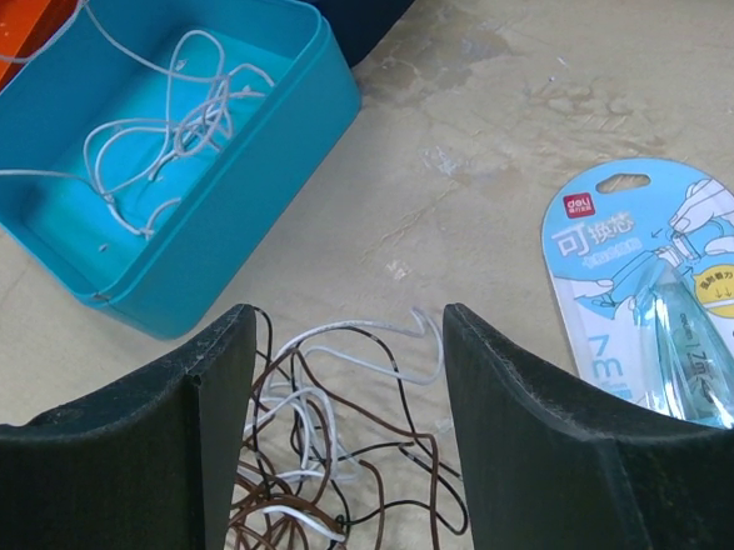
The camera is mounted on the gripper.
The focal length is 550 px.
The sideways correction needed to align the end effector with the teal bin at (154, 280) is 9.0cm left.
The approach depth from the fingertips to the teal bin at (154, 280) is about 6.6cm.
